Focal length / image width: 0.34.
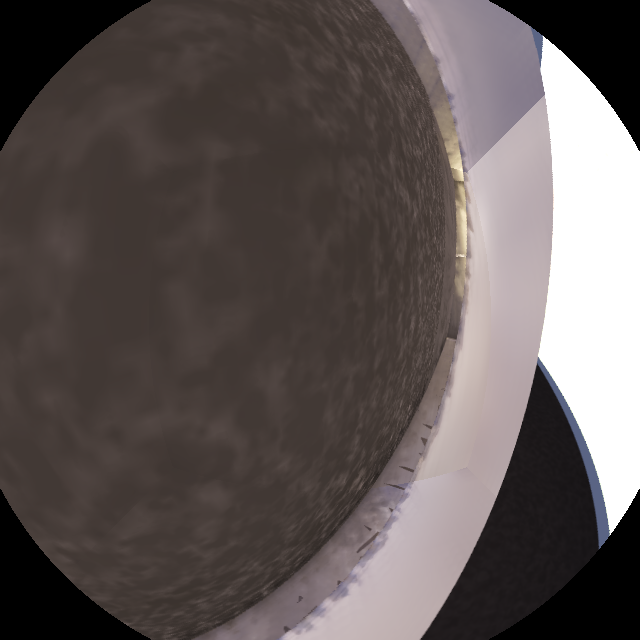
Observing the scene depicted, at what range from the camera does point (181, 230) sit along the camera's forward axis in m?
0.11

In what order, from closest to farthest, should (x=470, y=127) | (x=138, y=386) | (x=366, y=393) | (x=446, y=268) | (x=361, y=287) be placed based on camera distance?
(x=470, y=127) < (x=138, y=386) < (x=361, y=287) < (x=366, y=393) < (x=446, y=268)

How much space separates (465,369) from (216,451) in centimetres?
19.6

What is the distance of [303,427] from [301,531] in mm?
341

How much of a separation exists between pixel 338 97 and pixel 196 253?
294 millimetres

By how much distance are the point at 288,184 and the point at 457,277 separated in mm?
3313

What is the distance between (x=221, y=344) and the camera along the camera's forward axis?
0.15 meters

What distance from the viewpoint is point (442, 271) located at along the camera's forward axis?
3.795 feet

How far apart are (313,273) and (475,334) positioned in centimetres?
17.4

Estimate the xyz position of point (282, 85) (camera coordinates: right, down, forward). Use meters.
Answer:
(-0.038, -0.236, 0.125)

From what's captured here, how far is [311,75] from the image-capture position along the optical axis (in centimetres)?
14.3

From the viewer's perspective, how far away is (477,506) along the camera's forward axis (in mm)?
10

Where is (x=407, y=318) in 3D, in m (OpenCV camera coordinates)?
(0.238, -0.004, 0.560)

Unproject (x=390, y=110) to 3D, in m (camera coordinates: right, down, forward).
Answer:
(0.167, -0.496, 0.326)

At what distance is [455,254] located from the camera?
251.8 cm

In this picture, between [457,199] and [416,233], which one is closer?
[416,233]

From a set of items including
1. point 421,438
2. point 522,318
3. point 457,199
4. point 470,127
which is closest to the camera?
point 522,318

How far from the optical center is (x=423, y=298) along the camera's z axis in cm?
71.8

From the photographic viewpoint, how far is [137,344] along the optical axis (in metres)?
0.10

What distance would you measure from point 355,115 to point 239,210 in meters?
0.27

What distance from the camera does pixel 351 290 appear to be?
0.29 metres

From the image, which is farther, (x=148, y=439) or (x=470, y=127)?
(x=148, y=439)

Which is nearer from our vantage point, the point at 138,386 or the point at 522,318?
the point at 522,318
